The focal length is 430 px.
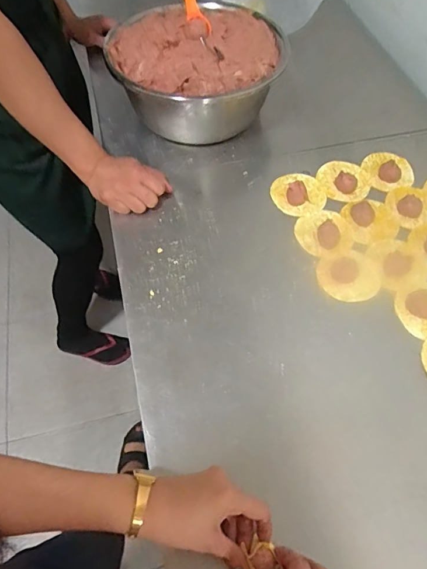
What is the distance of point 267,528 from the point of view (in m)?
0.396

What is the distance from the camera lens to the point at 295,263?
1.950 feet

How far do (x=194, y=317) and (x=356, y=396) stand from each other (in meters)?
0.217

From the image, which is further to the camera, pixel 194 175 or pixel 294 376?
pixel 194 175

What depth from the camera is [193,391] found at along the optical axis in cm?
50.4

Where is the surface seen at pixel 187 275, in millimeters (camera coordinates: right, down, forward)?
(-36, -13, 582)

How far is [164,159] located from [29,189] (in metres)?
0.370

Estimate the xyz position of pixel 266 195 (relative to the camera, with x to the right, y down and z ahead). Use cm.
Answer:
(8.1, -13.7, 65.7)

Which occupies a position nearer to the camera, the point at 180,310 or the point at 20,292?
the point at 180,310

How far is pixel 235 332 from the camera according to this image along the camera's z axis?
54.4 cm

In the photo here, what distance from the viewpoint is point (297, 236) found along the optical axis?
61.8 cm

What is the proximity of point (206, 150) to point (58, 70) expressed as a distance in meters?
0.539

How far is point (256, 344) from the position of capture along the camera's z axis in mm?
535

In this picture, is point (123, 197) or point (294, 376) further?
point (123, 197)

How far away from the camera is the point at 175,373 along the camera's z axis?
514 mm

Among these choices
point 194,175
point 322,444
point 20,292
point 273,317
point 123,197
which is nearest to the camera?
point 322,444

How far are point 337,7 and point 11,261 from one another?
1256 mm

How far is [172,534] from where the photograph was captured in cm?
36.9

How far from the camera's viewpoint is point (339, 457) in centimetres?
47.0

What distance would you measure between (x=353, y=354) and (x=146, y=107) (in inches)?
18.20

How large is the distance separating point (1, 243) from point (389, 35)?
53.68 inches

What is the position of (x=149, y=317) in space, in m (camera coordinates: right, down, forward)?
(-0.082, 0.043, 0.550)

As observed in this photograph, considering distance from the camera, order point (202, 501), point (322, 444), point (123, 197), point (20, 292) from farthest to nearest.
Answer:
point (20, 292), point (123, 197), point (322, 444), point (202, 501)
